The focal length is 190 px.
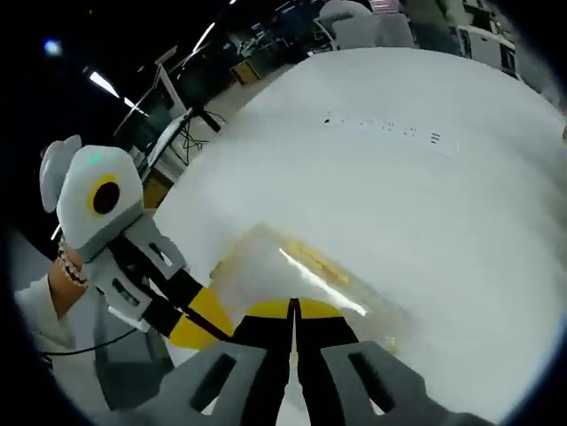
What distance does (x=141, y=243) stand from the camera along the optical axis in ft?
0.376

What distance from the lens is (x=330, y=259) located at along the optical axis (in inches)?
8.26

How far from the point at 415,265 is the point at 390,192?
0.317ft

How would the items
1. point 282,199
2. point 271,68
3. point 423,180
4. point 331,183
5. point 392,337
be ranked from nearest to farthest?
point 392,337 < point 423,180 < point 331,183 < point 282,199 < point 271,68

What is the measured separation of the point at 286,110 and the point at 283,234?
1.226 feet

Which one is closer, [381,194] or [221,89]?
[381,194]

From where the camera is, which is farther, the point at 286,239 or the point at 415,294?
the point at 286,239

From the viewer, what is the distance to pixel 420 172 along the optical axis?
0.199 metres

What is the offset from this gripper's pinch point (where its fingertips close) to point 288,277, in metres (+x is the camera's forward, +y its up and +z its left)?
(0.096, -0.020, 0.014)

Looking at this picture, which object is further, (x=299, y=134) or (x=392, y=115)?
(x=299, y=134)

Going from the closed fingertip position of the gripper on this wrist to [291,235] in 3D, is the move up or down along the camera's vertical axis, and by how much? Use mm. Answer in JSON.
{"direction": "up", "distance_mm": 29}

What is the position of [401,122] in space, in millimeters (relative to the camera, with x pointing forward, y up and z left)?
(251, 162, -191)

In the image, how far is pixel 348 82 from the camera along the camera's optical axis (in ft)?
1.300

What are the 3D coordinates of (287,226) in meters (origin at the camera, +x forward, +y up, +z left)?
(0.262, -0.015, 0.004)

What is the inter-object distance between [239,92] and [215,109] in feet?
2.517

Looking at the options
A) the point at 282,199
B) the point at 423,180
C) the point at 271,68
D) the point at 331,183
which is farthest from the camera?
the point at 271,68

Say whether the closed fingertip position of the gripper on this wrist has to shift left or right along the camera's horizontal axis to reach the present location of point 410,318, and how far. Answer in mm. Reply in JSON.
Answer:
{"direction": "right", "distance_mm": 106}

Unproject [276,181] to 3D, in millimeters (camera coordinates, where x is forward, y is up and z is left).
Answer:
(322, 60, 24)

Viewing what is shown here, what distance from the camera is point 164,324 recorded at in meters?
0.094

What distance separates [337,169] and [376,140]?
0.082 meters

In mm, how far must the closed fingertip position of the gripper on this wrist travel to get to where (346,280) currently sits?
80

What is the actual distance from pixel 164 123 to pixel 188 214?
18.068 ft

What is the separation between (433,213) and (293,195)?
0.199m

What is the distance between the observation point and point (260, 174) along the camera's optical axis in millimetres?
355

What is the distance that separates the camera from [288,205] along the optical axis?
281 millimetres

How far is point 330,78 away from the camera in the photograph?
1.508 feet

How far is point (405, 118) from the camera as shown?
251 mm
